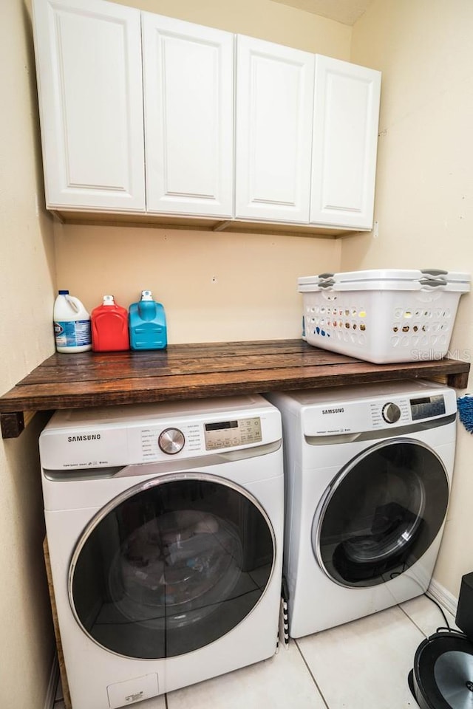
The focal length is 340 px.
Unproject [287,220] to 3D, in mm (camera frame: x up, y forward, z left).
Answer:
(598, 1517, -229)

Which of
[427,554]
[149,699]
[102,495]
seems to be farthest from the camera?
[427,554]

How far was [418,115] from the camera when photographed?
1.45 m

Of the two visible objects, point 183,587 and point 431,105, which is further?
point 431,105

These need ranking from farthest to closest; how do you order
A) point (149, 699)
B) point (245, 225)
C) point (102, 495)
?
point (245, 225), point (149, 699), point (102, 495)

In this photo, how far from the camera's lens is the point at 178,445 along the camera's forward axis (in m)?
0.94

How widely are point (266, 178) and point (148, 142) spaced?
0.49 meters

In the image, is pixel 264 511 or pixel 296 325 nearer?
pixel 264 511

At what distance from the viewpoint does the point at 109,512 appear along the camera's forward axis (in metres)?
0.89

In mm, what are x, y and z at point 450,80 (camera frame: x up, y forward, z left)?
(1053, 1308, -823)

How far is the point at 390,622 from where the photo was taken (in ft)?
4.48

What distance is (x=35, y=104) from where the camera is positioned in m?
1.24

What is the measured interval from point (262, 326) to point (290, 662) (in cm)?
143

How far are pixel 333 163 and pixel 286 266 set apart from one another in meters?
0.53

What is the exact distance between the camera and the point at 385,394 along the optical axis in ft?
4.07

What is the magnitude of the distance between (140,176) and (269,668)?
72.8 inches

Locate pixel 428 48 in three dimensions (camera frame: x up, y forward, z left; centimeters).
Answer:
(125, 139, -78)

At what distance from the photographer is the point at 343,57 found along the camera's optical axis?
1802mm

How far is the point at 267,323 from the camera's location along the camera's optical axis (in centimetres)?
189

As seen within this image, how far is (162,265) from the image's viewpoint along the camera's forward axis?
65.7 inches

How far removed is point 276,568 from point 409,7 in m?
2.30

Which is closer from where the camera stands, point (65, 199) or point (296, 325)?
point (65, 199)

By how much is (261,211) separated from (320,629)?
1.68 m
